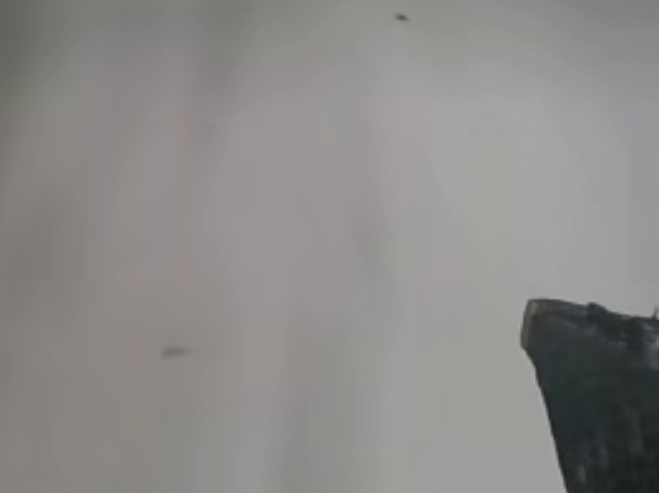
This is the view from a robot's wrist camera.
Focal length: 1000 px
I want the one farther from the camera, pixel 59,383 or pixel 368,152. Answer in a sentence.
From the camera's viewpoint, the farther of pixel 59,383 and pixel 368,152 is pixel 368,152.
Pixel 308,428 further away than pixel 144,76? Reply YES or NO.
NO.
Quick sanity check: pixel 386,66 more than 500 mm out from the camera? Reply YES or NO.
NO.
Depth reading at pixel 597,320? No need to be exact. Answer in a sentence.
The distance from the camera to pixel 597,320 is 97 mm.
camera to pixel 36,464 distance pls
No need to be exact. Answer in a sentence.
The depth of pixel 36,464 is 209 mm.
